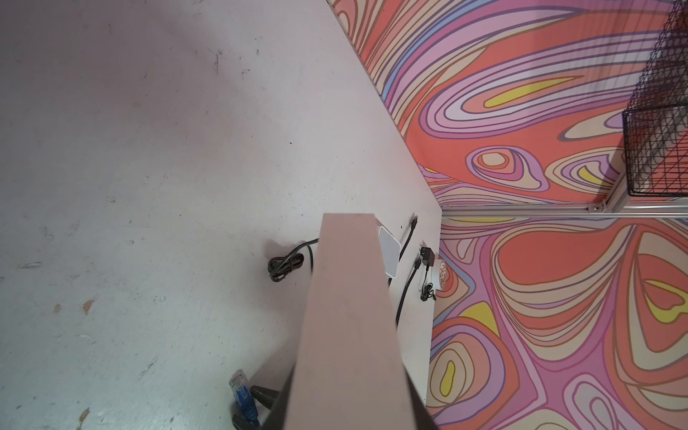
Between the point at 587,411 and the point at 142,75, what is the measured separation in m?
0.98

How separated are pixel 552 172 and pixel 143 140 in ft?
2.75

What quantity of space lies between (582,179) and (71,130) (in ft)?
3.07

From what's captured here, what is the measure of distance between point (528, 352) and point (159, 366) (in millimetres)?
847

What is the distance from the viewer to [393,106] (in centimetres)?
54.9

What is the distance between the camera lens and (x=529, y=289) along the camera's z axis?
719 mm

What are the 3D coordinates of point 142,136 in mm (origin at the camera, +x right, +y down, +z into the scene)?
(-148, -51, 175)

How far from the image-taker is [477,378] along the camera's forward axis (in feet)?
2.31

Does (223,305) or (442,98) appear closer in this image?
(223,305)

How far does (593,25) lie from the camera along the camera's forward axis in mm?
351

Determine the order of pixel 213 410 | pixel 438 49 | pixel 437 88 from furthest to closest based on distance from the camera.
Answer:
pixel 437 88 → pixel 438 49 → pixel 213 410

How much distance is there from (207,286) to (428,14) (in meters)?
0.46

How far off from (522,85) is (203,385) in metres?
0.63

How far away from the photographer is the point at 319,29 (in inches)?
13.24

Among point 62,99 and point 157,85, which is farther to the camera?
point 157,85

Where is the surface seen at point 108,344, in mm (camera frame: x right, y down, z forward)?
(-158, 83, 159)

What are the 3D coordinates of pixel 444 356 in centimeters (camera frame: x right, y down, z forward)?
(31.4, 43.4, 76.9)

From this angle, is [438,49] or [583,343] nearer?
[438,49]

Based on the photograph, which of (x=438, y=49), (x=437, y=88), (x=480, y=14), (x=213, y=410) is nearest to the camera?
(x=213, y=410)

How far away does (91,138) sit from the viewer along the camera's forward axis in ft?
0.50

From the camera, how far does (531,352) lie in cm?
66.3

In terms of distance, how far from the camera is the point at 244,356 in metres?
0.24

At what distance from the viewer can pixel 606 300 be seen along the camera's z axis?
627 millimetres
